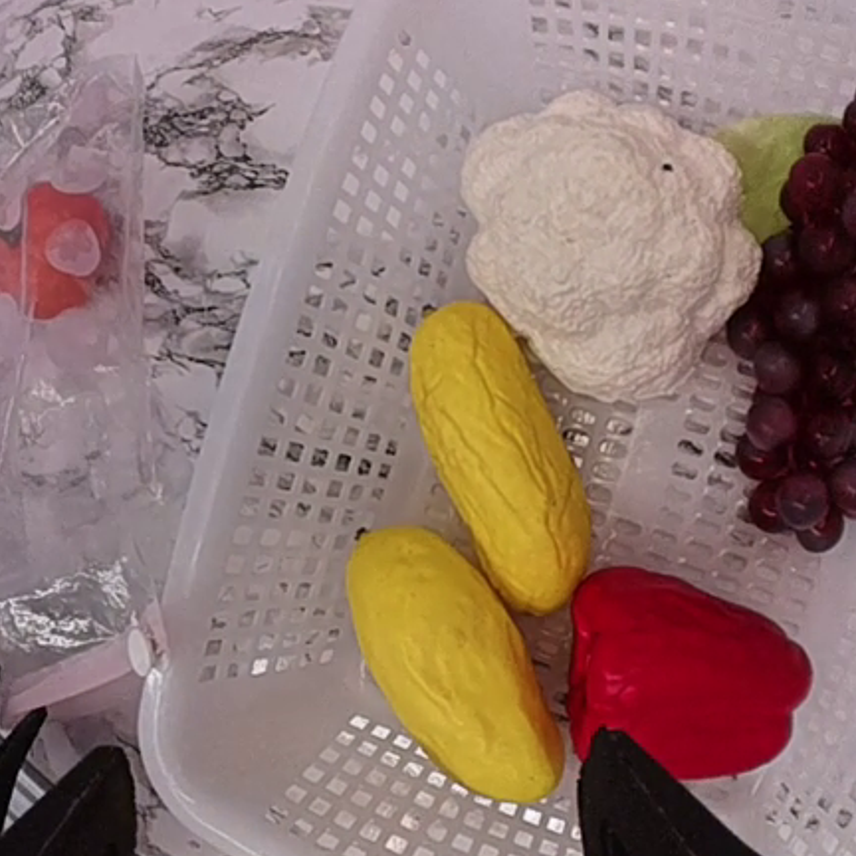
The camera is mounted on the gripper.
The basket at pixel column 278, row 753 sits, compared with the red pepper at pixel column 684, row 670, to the left in the photo.
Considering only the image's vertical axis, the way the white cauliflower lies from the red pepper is up.
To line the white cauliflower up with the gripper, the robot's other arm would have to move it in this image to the left.
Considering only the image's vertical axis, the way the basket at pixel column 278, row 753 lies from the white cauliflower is down.
